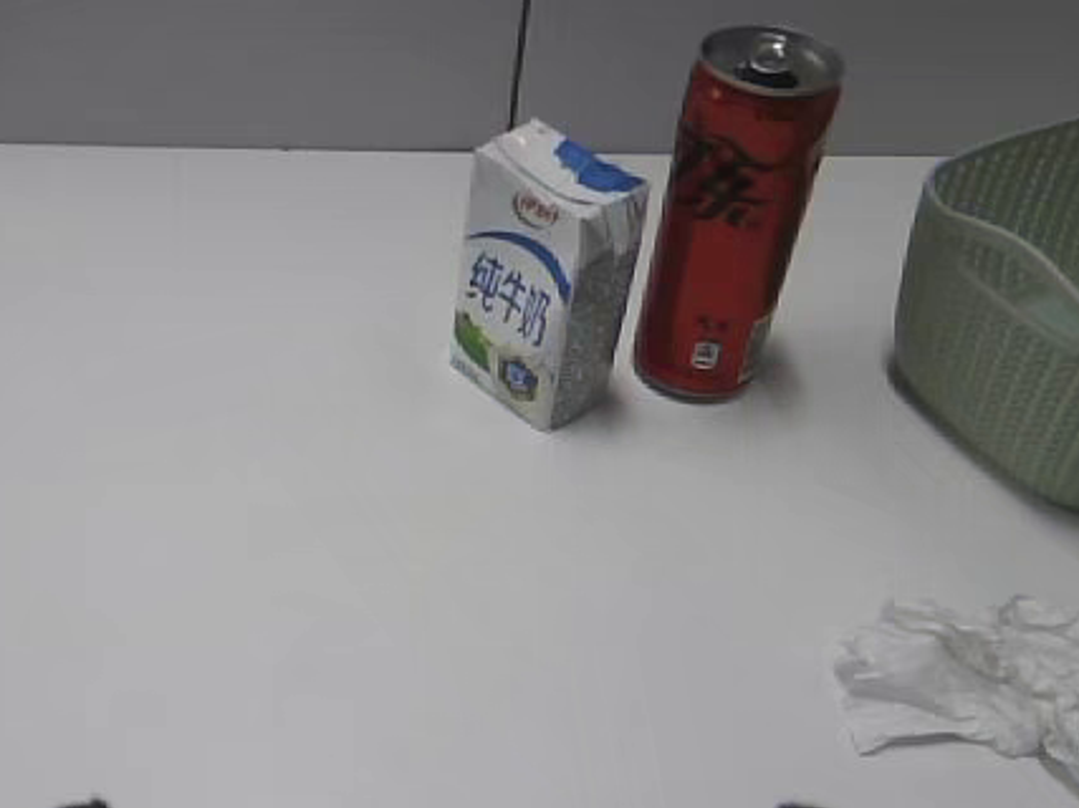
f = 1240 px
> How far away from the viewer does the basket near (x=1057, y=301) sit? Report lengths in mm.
445 millimetres
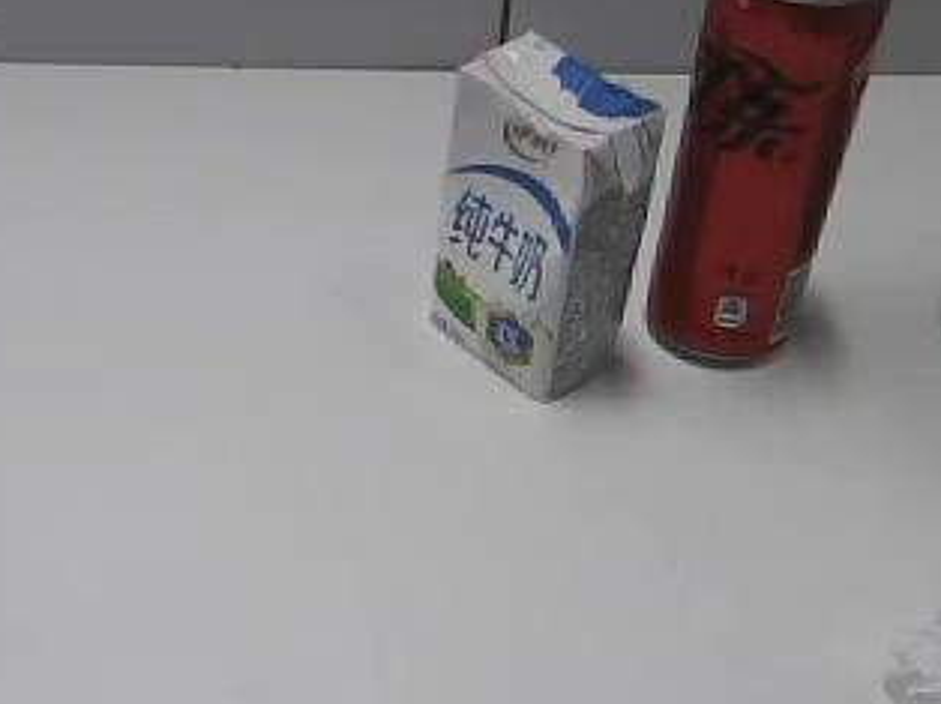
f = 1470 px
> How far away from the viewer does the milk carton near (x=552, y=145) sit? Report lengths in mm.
448 millimetres
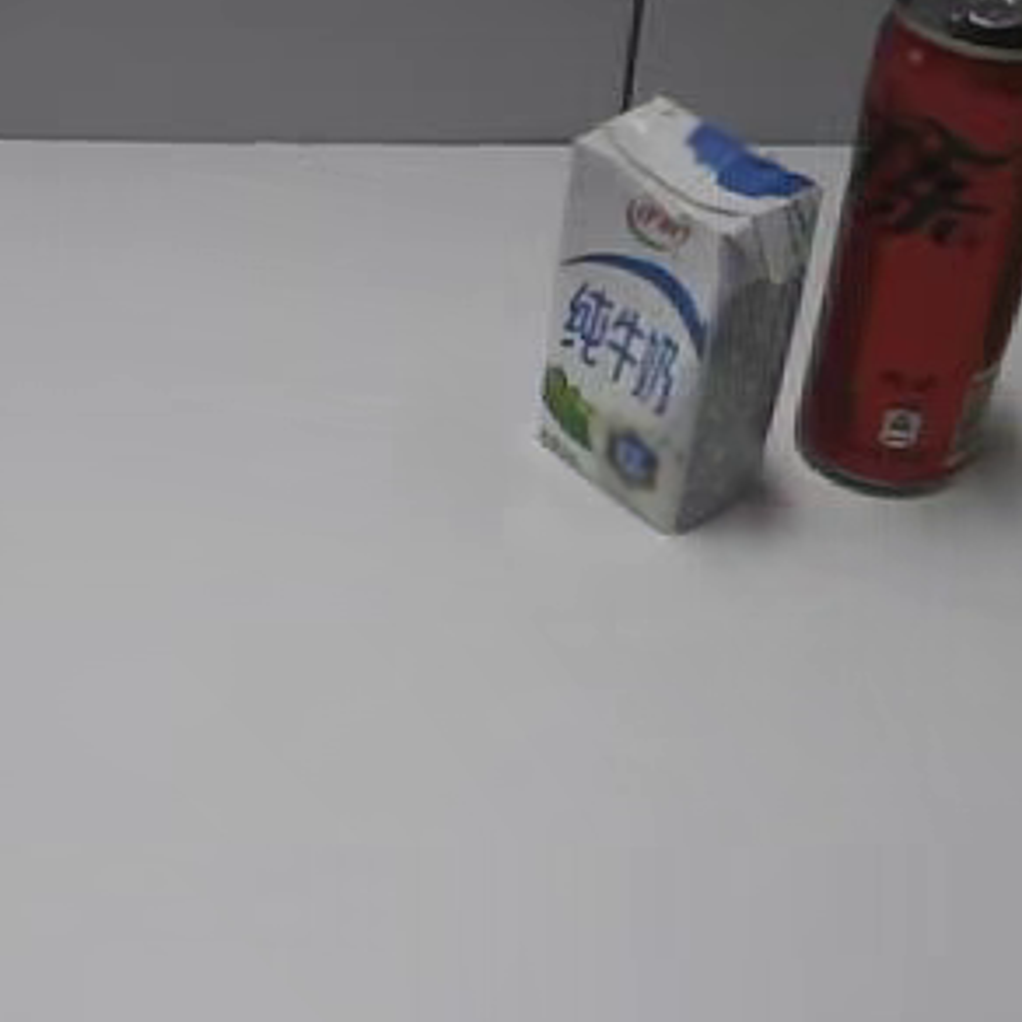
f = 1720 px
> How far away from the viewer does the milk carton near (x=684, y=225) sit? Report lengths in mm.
443 millimetres
